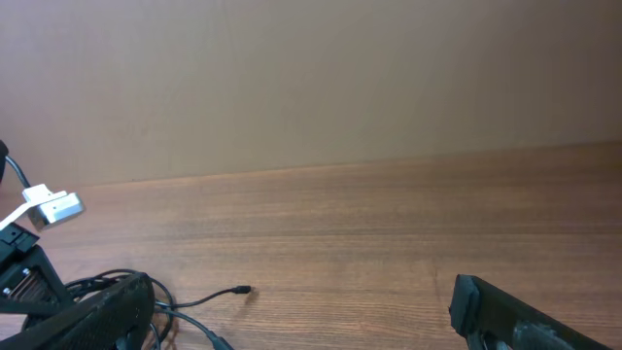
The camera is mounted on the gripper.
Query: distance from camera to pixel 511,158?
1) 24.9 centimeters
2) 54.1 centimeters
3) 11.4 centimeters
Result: 2)
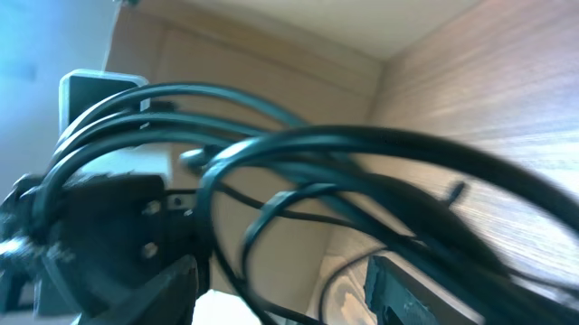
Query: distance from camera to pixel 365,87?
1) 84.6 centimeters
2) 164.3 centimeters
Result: 1)
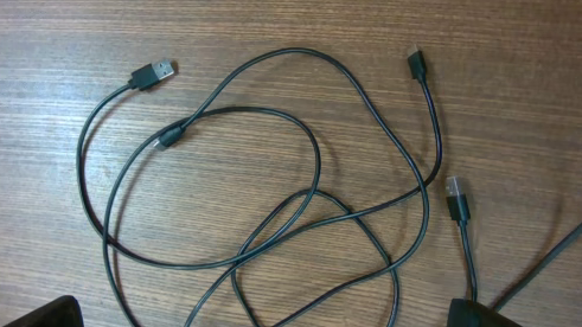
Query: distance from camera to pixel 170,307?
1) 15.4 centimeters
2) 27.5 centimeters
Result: 2)
